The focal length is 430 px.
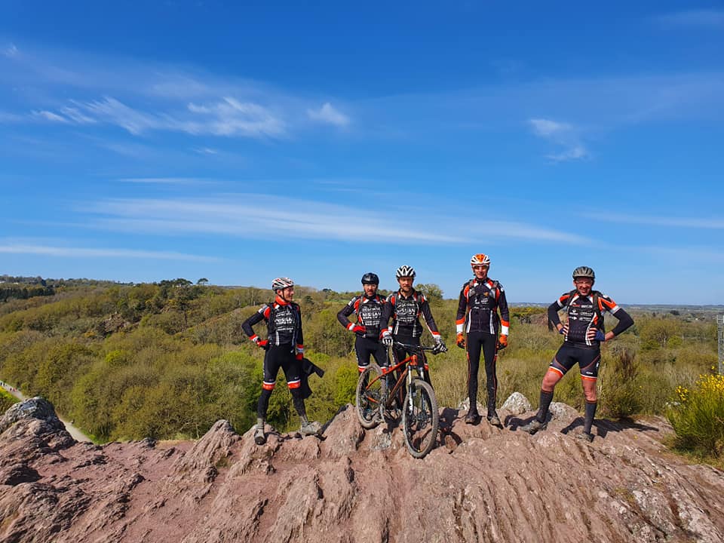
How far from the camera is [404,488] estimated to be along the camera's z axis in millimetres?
5055

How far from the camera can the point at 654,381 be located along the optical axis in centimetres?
1528

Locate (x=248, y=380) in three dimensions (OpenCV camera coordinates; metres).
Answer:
(-10.28, 9.87, 39.03)

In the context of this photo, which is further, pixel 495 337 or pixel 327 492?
pixel 495 337

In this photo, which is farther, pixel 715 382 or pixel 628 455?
pixel 715 382

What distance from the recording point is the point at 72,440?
26.7 ft

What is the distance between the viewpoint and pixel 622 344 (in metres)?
39.7

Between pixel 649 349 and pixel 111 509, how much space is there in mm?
44636

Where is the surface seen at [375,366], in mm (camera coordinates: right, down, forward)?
(232, 1575, 7172)

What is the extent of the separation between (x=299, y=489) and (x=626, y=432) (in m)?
5.83

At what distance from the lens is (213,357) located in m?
45.8

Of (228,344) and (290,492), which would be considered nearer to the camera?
(290,492)

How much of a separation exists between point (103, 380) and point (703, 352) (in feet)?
160

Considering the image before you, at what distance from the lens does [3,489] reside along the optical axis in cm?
548

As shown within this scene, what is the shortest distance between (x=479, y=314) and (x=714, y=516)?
3.49m

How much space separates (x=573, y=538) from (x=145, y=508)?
496cm

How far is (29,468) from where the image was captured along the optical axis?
6.55m

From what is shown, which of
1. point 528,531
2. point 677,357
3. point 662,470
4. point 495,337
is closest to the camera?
point 528,531

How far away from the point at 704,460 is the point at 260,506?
6.92 m

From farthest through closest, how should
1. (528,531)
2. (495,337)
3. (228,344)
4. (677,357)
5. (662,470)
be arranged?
(228,344) > (677,357) > (495,337) > (662,470) > (528,531)

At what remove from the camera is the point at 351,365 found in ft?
130

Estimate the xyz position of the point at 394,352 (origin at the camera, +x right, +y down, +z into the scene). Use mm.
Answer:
(517, 1277, 6789)

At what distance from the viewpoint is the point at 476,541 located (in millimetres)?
4281
